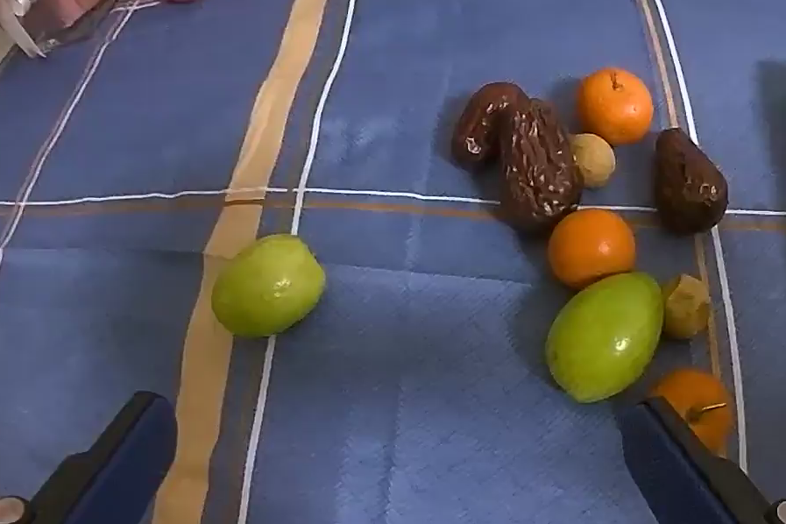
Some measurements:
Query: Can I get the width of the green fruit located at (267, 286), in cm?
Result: 5.0 centimetres
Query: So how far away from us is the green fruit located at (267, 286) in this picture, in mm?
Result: 213 millimetres
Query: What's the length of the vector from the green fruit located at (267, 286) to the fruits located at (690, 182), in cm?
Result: 18.1 centimetres
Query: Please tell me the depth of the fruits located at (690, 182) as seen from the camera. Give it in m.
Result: 0.200 metres
